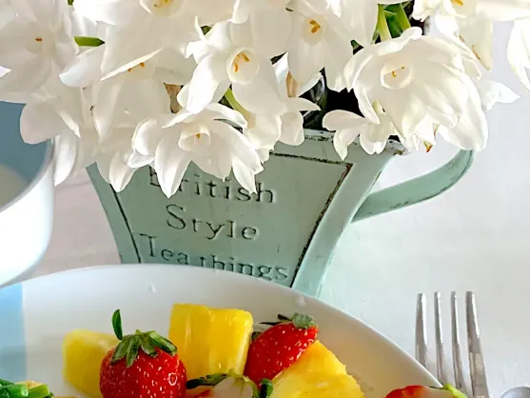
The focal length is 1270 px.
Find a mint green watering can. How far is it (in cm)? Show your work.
Pixel: (265, 215)
Edges: (114, 232), (462, 175)
Size in pixels = √((462 - 114)² + (232 - 175)²) = 353 px
Real size ≈ 13.4 cm
Depth = focal length × real size / size in pixels = 1270 × 13.4 / 353 = 48.2 cm
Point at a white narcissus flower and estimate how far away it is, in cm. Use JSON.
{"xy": [29, 35], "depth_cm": 38.3}
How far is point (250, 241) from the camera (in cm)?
49.1
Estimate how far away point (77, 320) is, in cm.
50.1
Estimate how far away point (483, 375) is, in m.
0.483
